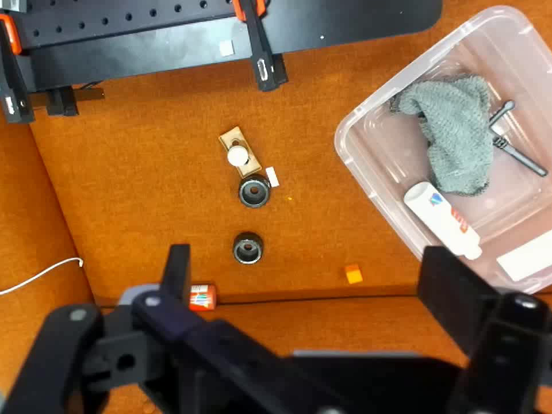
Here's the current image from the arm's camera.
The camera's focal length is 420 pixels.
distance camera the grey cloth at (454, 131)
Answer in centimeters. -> I'd estimate 65.5 centimeters.
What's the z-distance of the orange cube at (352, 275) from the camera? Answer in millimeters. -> 830 millimeters from the camera.
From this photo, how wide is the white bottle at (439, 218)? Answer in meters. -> Around 0.051 meters across.
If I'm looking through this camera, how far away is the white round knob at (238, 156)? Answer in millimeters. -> 743 millimeters or so.
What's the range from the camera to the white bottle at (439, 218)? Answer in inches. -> Maybe 28.2 inches.
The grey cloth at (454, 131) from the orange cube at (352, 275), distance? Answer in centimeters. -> Around 32.3 centimeters.
